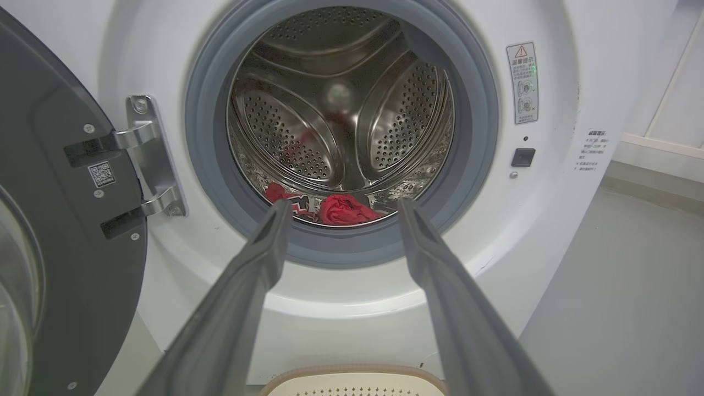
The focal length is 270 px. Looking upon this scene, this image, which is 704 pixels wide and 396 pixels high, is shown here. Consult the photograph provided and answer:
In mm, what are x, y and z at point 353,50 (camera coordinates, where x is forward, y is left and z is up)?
(586, -9, 307)

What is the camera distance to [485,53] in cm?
25.4

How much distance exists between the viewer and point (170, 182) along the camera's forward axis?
0.309 meters

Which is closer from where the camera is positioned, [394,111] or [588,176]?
[588,176]

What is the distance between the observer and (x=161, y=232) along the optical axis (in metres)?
0.332

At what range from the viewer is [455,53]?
251 millimetres

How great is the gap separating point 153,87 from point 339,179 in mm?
520

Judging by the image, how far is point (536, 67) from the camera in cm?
26.0

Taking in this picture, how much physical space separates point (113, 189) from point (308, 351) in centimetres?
36.6

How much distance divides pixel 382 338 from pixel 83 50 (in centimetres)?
50.7

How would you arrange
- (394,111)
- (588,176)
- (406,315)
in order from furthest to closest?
(394,111) > (406,315) > (588,176)

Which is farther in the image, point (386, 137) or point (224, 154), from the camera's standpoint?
point (386, 137)

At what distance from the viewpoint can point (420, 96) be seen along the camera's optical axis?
25.95 inches

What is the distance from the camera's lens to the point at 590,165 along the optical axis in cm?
29.2

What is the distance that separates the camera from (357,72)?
24.31 inches

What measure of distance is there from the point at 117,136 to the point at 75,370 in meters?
0.230

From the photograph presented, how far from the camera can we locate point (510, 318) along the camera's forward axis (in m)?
0.421

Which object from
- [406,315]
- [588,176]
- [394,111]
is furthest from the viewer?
[394,111]

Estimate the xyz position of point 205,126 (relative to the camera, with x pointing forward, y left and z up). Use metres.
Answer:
(0.282, 0.150, 0.068)

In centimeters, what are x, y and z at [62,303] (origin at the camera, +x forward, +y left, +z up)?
(22.4, 25.2, -10.0)

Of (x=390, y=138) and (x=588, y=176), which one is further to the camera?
(x=390, y=138)

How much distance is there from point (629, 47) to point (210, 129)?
1.370ft

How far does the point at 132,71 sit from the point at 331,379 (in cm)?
48.3
